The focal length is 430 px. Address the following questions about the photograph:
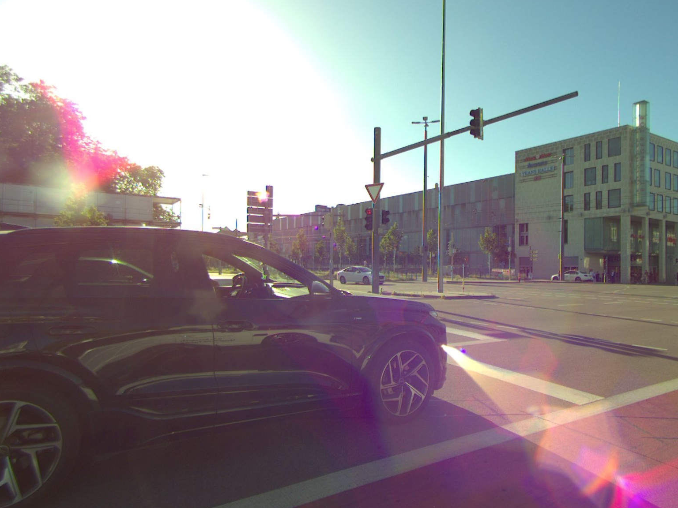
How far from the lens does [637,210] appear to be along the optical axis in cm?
6063

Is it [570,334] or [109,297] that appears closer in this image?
[109,297]

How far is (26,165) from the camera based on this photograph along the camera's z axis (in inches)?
1835

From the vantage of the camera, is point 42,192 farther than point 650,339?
Yes

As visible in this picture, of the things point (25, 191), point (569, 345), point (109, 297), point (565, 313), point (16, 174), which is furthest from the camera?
point (16, 174)

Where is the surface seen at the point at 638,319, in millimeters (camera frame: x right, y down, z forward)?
(7693, 1609, 10870)

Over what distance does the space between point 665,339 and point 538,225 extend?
66676mm

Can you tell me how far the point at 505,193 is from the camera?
245 feet

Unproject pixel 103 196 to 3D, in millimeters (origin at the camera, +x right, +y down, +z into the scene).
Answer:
(-23633, -5501, 44553)

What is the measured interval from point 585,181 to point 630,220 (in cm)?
1044

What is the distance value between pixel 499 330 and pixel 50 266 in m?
8.07

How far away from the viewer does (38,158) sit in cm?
5083

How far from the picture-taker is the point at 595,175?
6194cm

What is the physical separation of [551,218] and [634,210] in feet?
36.5

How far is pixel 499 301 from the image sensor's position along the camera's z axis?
1495 centimetres

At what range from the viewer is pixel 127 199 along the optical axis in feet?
150

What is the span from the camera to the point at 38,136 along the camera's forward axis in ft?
171

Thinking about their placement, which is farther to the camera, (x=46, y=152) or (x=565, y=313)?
(x=46, y=152)

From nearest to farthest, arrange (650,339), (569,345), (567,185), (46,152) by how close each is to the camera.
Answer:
(569,345), (650,339), (46,152), (567,185)

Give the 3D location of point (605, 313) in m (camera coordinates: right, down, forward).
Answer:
(7.48, 1.61, 11.90)

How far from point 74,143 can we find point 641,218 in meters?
74.1

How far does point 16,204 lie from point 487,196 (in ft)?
222

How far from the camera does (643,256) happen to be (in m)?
61.3
